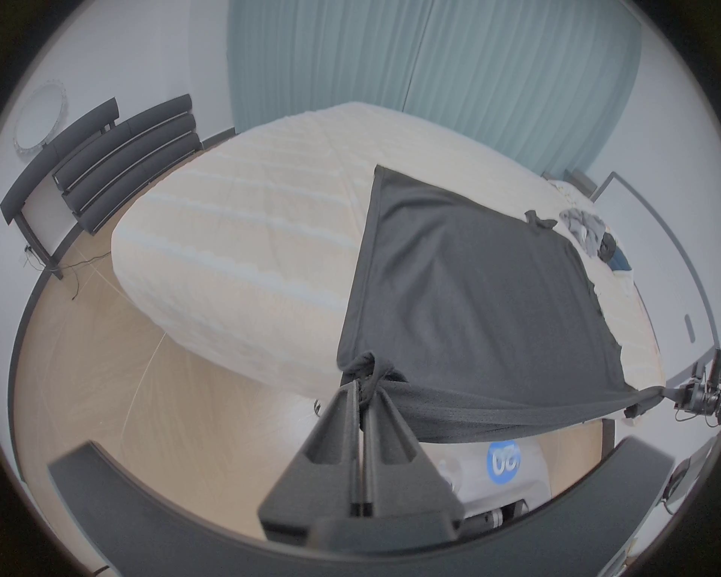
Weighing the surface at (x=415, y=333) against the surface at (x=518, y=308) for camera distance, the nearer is the surface at (x=415, y=333).
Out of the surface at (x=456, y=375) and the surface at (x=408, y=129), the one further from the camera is the surface at (x=408, y=129).
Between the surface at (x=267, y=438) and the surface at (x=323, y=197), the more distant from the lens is the surface at (x=267, y=438).
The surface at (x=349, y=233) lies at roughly 23 cm from the camera.
